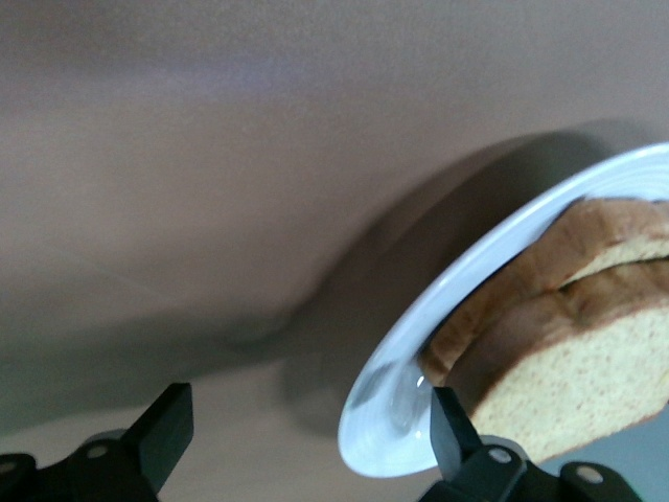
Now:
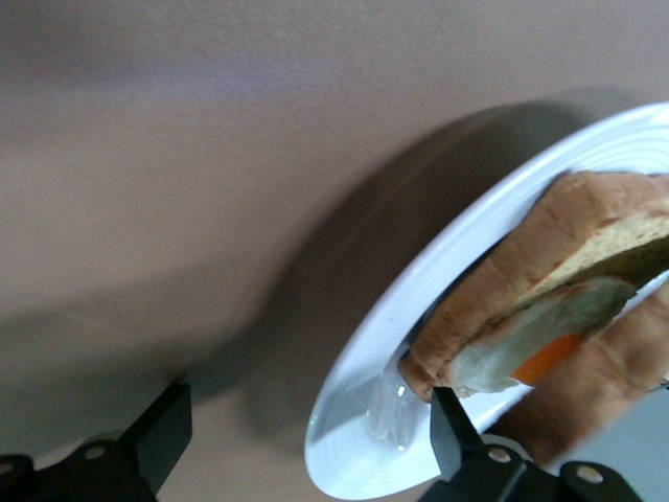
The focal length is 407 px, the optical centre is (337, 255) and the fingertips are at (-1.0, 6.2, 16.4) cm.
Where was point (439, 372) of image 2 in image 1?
[455, 365]
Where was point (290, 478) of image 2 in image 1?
[317, 459]
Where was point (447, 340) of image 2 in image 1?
[466, 337]
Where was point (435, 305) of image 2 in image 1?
[459, 306]
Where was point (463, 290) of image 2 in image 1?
[483, 294]
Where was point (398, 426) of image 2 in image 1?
[416, 414]
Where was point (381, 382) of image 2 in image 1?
[403, 373]
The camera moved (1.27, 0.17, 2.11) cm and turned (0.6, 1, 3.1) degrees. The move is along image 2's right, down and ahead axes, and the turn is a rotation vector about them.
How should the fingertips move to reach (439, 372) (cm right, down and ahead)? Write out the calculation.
Match in image 1: (455, 365)
Lens distortion: small
Without the rotation = (455, 365) rotated by (-0.6, -1, -3.1) degrees = (454, 363)
Disparity in x = 454 - 439 = 15 px
Pixels from centre = 454 - 337 = 117 px
Depth = (focal length * move right - pixels from centre * move ahead) / disparity = (407 * 1.27 - 117 * 2.11) / 15 = (516.89 - 246.87) / 15 = 270.02 / 15 = 18.0 cm
Right of the camera = (x - centre x) * depth / focal length = (439 - 337) * 18.0 / 407 = 4.5 cm
Down from the camera = (y - centre y) * depth / focal length = (372 - 255) * 18.0 / 407 = 5.2 cm
Offset = (right, down, depth) - fingertips = (4.5, 5.2, 18.0) - (-1.0, 6.2, 16.4) = (5.5, -1.0, 1.6) cm
If I closed now, would that point be between the fingertips? no
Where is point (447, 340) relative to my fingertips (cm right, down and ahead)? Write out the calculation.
Match in image 1: (466, 337)
Lens distortion: small
Without the rotation = (466, 337) rotated by (-0.6, -1, -3.1) degrees = (463, 334)
Disparity in x = 463 - 447 = 16 px
Pixels from centre = 463 - 337 = 126 px
Depth = (focal length * move right - pixels from centre * move ahead) / disparity = (407 * 1.27 - 126 * 2.11) / 16 = (516.89 - 265.86) / 16 = 251.03 / 16 = 15.7 cm
Right of the camera = (x - centre x) * depth / focal length = (447 - 337) * 15.7 / 407 = 4.2 cm
Down from the camera = (y - centre y) * depth / focal length = (340 - 255) * 15.7 / 407 = 3.3 cm
Offset = (right, down, depth) - fingertips = (4.2, 3.3, 15.7) - (-1.0, 6.2, 16.4) = (5.2, -2.9, -0.7) cm
If I closed now, would that point be between the fingertips? no
